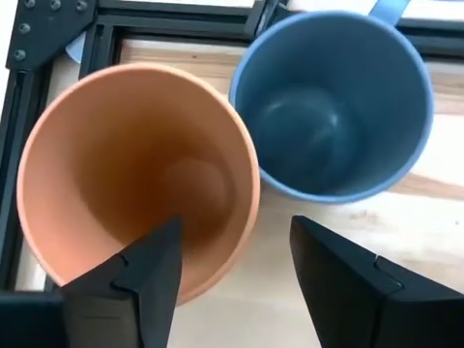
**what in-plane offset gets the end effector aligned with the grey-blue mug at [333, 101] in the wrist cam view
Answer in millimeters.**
72 right and 31 up

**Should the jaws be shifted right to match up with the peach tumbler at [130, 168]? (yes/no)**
no

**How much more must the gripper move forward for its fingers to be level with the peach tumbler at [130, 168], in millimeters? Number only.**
71

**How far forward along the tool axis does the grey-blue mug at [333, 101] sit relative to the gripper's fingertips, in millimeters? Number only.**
125

